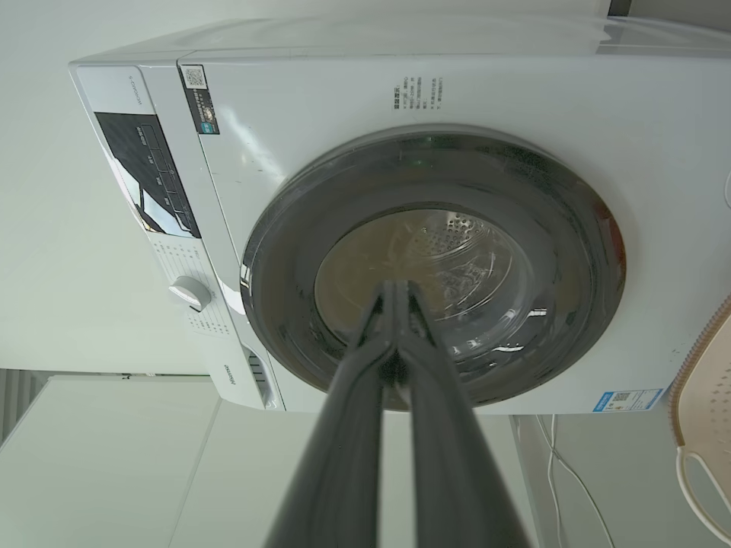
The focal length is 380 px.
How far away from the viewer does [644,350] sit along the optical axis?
1.880 ft

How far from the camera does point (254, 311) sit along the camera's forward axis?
517 millimetres

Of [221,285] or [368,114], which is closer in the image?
[368,114]

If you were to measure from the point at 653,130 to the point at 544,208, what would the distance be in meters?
0.133

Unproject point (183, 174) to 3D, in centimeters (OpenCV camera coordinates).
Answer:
(-21.0, -11.4, 44.4)

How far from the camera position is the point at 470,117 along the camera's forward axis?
36.7 cm

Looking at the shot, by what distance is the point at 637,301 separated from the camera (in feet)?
1.666

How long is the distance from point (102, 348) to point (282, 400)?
1221 millimetres

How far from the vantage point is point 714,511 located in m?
0.394

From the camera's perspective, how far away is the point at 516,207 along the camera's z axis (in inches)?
15.61

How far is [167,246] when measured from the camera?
52.9 centimetres

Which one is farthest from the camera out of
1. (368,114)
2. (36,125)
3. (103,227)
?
(103,227)

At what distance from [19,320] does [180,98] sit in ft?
5.249

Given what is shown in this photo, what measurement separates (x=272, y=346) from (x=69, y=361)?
153.5 cm

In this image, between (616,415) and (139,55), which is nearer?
(139,55)

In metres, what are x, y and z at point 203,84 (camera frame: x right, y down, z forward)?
(-0.157, -0.184, 0.371)

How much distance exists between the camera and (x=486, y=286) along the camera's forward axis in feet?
1.897

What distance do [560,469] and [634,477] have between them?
0.409 m

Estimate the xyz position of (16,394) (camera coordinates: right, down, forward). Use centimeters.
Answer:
(-150.9, 52.2, 166.4)

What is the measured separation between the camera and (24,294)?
1377mm

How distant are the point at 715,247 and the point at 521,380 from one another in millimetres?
323

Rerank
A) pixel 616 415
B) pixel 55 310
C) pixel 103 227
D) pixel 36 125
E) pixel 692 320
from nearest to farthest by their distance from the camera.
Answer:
pixel 692 320 → pixel 616 415 → pixel 36 125 → pixel 103 227 → pixel 55 310

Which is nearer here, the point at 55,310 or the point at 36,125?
the point at 36,125
